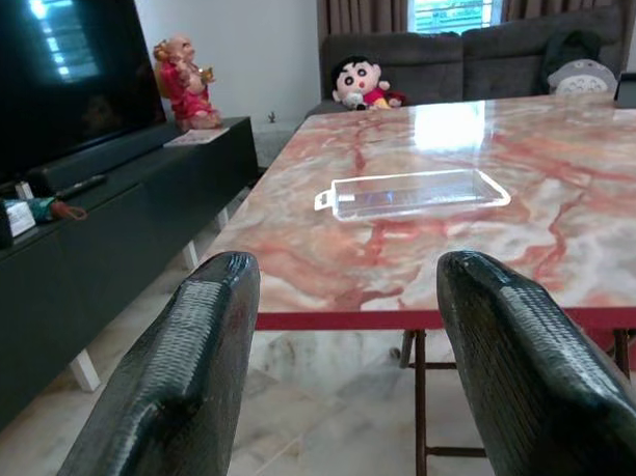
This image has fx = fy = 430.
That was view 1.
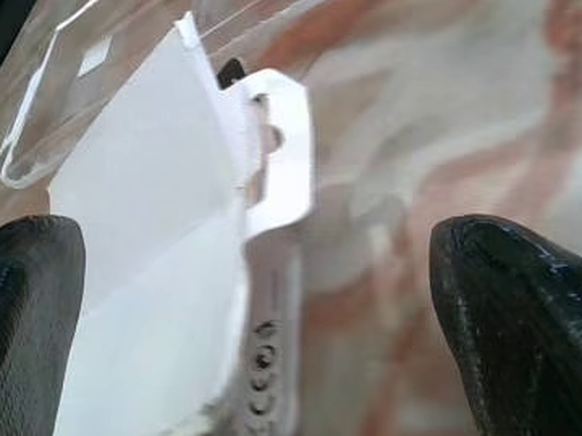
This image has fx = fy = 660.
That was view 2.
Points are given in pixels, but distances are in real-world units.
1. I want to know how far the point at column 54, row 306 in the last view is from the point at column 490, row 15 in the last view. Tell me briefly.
That's roughly 13.9cm.
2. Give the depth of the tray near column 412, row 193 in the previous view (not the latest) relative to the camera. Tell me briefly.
Maybe 49.6cm.
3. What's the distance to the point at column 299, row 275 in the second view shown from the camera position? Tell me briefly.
Roughly 16.1cm.
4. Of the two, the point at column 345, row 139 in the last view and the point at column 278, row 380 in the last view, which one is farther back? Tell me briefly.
the point at column 345, row 139 in the last view
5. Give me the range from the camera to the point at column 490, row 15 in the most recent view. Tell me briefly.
17.5cm from the camera.
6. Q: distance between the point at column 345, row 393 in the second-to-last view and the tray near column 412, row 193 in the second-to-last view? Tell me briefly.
Straight line: 82.6cm.
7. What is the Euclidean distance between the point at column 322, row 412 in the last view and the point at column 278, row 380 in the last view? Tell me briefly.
Approximately 1.4cm.
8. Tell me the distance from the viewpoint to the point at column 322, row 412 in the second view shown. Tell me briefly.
Somewhere near 13.6cm.
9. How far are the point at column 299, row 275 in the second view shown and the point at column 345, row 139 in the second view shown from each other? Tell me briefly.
Straight line: 4.2cm.
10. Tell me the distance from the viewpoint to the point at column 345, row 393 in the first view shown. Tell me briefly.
116.5cm, roughly.
